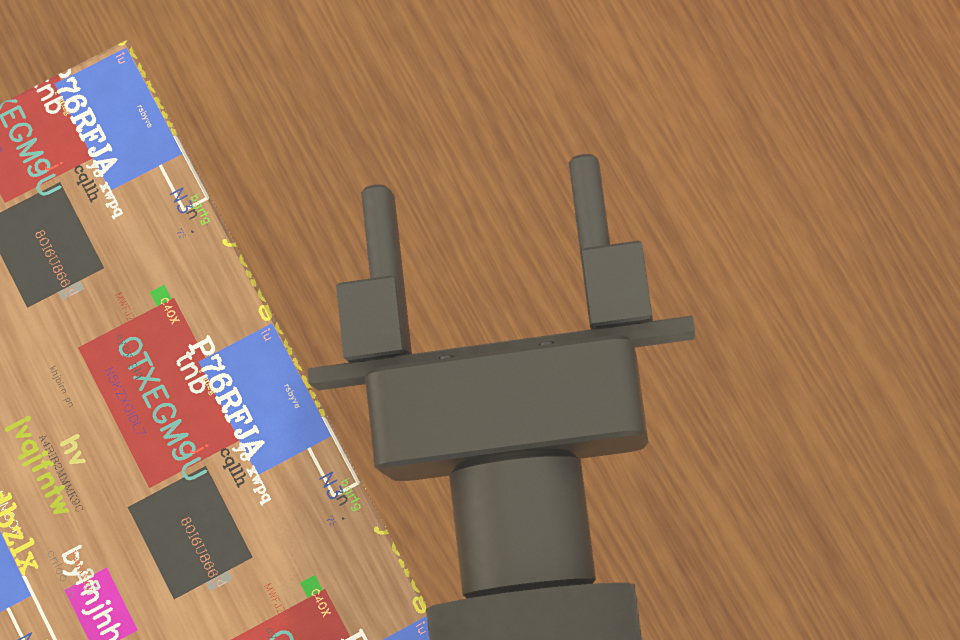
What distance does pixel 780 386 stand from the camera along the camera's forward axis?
1813mm

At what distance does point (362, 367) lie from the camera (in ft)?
2.107

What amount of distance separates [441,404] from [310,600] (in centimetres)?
29.7

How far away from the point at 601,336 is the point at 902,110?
130.8 cm

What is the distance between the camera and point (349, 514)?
897 mm

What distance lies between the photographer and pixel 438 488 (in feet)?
5.888

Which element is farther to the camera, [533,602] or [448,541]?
[448,541]

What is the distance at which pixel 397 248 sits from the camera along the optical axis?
0.653 meters

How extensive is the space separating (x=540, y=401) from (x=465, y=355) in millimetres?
37

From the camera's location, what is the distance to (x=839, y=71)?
187.5cm

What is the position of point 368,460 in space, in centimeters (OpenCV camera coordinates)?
(-10.7, 13.5, 180.0)

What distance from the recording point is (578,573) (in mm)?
613

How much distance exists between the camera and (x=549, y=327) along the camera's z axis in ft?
5.987

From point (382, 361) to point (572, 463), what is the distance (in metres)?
0.074

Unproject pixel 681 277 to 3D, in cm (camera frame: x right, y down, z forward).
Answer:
(19.7, -4.2, 183.4)

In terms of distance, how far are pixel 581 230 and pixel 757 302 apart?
3.978ft

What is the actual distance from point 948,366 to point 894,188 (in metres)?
0.184

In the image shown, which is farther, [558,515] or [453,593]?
[453,593]

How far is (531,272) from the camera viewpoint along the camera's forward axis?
1.836 metres

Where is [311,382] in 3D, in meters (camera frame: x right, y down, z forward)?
(-0.058, 0.021, 0.644)
